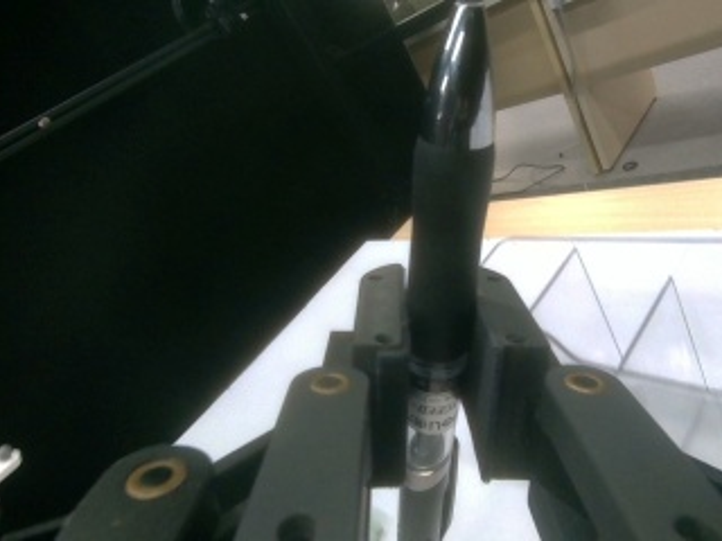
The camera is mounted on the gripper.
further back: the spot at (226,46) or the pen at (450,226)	The spot at (226,46)
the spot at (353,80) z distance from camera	138.3 centimetres
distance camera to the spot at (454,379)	8.7 centimetres
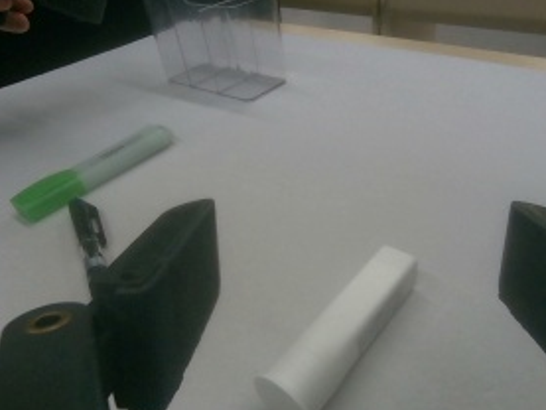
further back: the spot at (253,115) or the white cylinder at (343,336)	The spot at (253,115)
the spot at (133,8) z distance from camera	78.4 centimetres
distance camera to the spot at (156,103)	43.4 centimetres
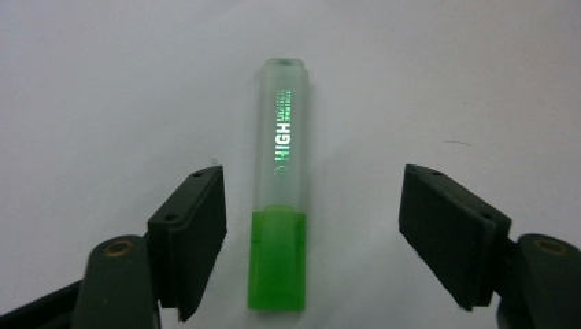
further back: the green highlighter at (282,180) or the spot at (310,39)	The spot at (310,39)
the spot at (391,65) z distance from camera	17.1 centimetres
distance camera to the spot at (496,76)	16.9 centimetres
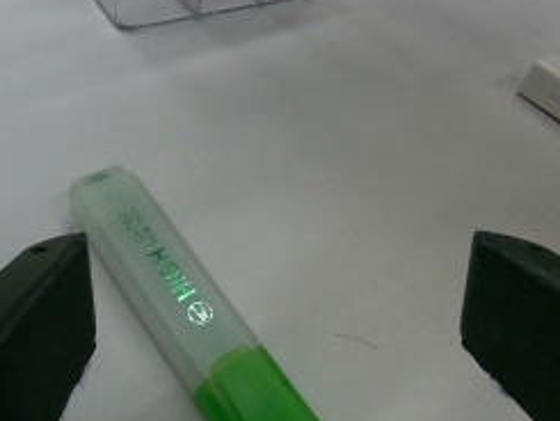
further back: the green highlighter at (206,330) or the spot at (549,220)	The spot at (549,220)
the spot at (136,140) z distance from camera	19.8 centimetres
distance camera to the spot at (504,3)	35.6 centimetres
